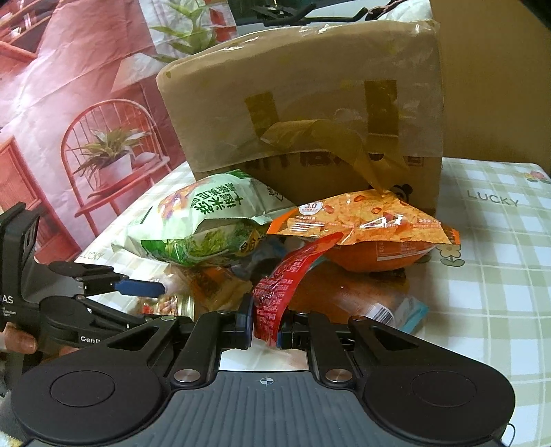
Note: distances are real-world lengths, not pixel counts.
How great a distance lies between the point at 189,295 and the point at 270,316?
16.3cm

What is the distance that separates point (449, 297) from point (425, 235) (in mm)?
107

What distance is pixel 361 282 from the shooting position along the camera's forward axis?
18.4cm

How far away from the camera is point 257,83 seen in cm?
20.9

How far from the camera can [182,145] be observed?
294mm

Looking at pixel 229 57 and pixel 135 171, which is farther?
pixel 135 171

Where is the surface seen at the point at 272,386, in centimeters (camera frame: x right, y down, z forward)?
(0.1, 3.4, 5.4)

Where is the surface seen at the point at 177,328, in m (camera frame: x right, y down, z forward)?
(-0.032, 0.031, 0.084)

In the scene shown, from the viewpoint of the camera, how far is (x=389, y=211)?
0.162m

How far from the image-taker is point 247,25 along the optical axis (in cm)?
117.6

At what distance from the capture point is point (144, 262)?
359 millimetres

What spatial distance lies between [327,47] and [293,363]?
0.264 m

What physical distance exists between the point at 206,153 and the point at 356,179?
174 mm

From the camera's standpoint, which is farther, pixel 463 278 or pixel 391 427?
pixel 463 278

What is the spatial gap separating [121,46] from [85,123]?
1.104ft

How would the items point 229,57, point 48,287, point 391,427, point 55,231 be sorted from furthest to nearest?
point 55,231 > point 229,57 > point 48,287 > point 391,427

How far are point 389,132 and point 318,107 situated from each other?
68 mm

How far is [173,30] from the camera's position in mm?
734

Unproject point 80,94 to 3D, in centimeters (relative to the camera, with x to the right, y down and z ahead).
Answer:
(-69.9, -55.5, 65.0)

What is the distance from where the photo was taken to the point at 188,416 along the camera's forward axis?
4.3cm

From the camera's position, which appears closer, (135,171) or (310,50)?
(310,50)

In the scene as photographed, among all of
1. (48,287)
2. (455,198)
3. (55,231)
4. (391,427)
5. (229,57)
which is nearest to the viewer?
(391,427)

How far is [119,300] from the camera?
0.313 m
